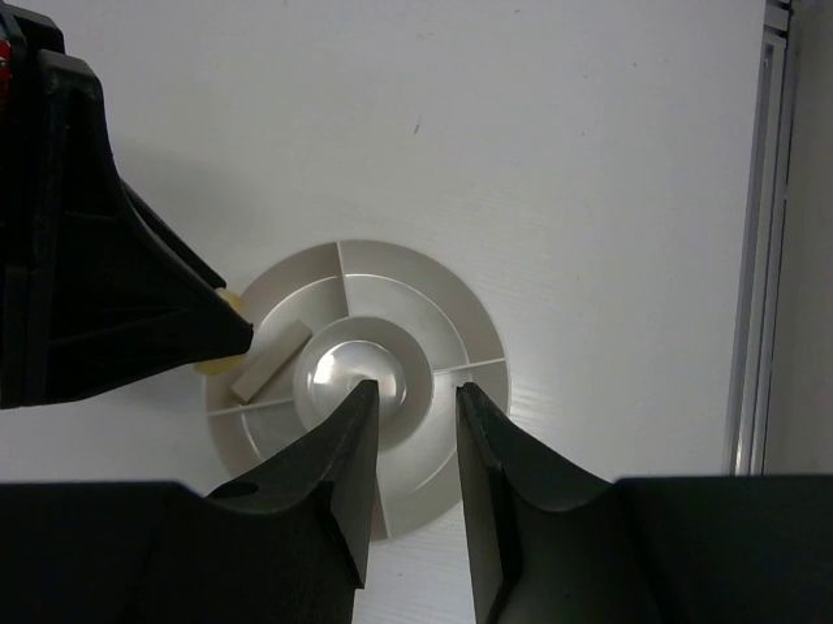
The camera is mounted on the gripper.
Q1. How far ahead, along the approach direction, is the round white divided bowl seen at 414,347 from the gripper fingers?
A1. 5.9 centimetres

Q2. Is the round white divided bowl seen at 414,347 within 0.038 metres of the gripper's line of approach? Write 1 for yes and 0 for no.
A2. 0

